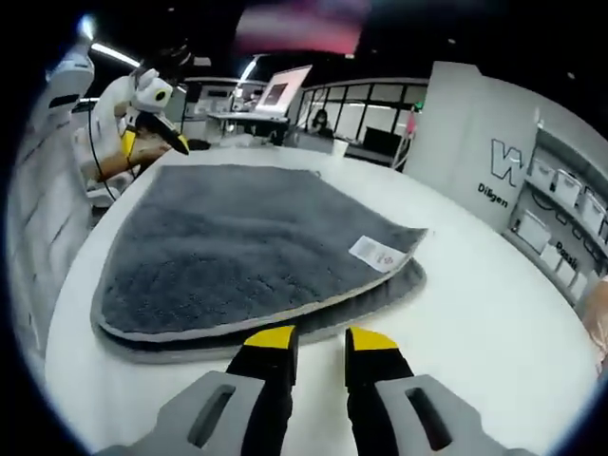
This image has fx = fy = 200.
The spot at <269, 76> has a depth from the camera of 4543 mm.
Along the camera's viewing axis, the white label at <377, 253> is 200 mm out.
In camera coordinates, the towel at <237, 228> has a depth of 194 mm.
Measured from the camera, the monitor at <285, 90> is 653 mm away.
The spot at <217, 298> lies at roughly 117 mm from the camera.
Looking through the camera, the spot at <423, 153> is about 2332 mm away.
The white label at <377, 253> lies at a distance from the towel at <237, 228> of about 145 mm.
